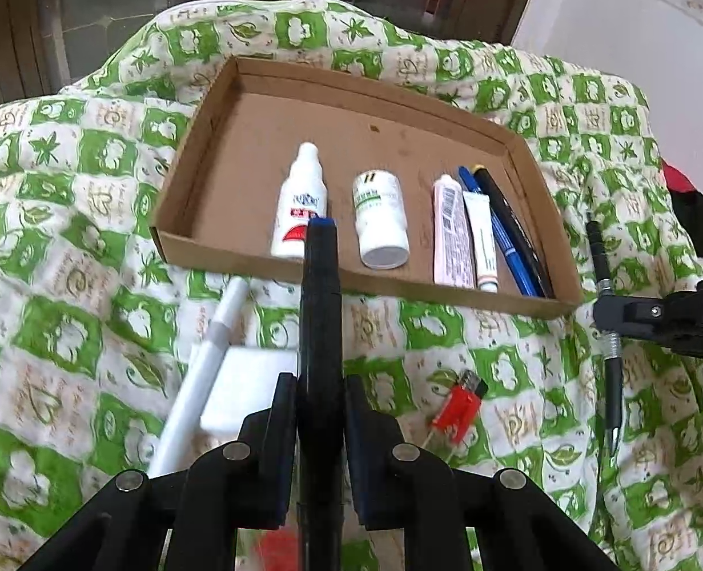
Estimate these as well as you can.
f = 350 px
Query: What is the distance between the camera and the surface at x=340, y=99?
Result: The camera is separated from the surface at x=340, y=99 by 30.1 centimeters.
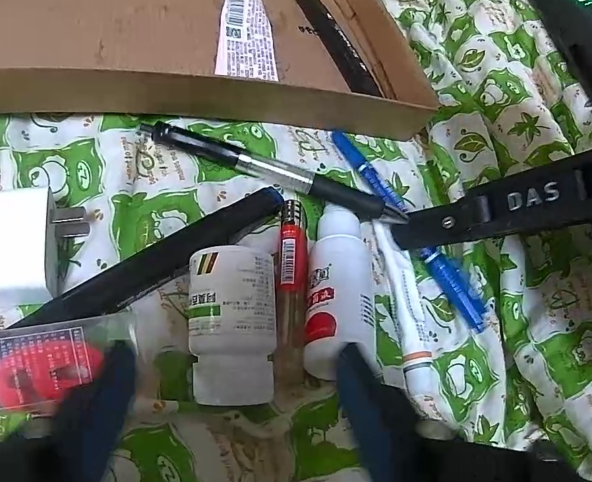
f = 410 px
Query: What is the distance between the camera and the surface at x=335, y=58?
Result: The camera is separated from the surface at x=335, y=58 by 26.2 centimeters.
